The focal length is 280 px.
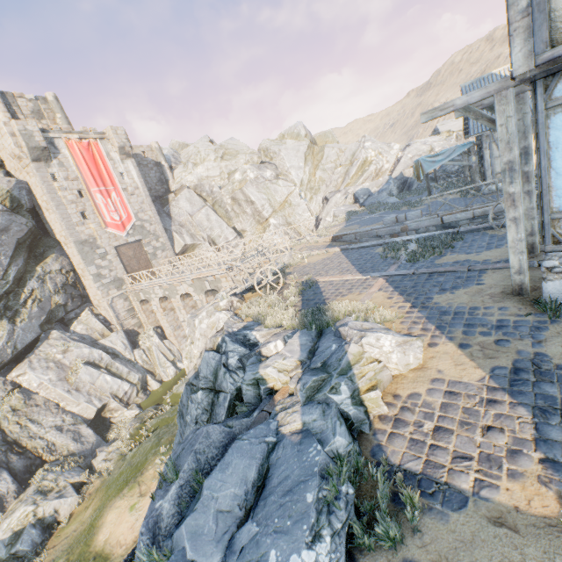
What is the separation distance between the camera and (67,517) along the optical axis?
14273 millimetres

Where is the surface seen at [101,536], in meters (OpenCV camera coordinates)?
(-7.84, 11.14, 12.27)

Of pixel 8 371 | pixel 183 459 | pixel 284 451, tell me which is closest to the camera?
pixel 284 451

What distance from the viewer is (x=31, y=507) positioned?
14.0m

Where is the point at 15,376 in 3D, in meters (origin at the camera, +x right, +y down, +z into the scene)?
(-18.23, 6.54, 19.28)

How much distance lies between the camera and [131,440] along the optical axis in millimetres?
17578

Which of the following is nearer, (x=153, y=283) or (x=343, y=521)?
(x=343, y=521)

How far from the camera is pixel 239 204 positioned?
120 ft

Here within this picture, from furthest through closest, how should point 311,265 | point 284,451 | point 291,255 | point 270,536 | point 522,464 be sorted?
point 291,255 > point 311,265 > point 284,451 > point 522,464 > point 270,536

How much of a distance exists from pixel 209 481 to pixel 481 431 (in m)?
3.50

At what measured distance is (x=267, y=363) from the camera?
590cm

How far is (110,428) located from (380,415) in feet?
76.5

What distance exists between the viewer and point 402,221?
15.8m

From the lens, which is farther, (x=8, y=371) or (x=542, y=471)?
(x=8, y=371)

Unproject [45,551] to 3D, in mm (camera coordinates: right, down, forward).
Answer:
(-10934, 12563, 13031)

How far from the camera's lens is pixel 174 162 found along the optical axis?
37312mm

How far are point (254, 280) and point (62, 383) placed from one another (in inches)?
744

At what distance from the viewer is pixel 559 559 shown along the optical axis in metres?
2.29

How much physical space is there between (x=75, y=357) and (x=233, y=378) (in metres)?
21.0

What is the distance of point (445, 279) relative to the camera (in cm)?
771

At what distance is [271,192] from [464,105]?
3220 cm

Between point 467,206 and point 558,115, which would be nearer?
point 558,115

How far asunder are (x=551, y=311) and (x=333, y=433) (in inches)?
175
